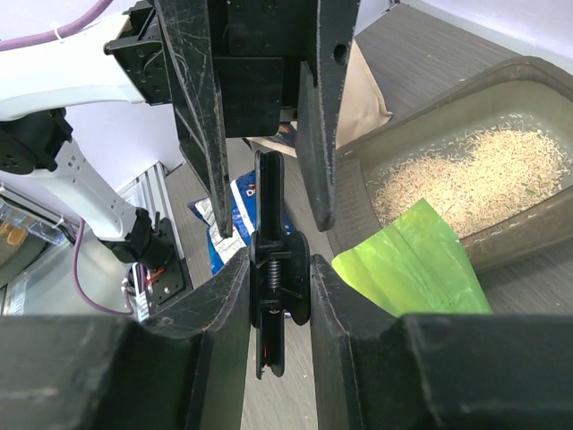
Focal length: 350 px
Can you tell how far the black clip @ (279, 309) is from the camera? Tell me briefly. The black clip @ (279, 309) lies at roughly 0.139 m from the camera.
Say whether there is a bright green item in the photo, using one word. Yes
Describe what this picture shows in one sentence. A black clip is held between dark gripper fingers, with another robot arm, a bright green item, a blue and white packet and a tub of pale grains around it.
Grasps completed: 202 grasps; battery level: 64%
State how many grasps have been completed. 202 grasps have been completed.
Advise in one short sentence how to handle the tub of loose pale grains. Keep the tub level and move it slowly so the grains don't spill.
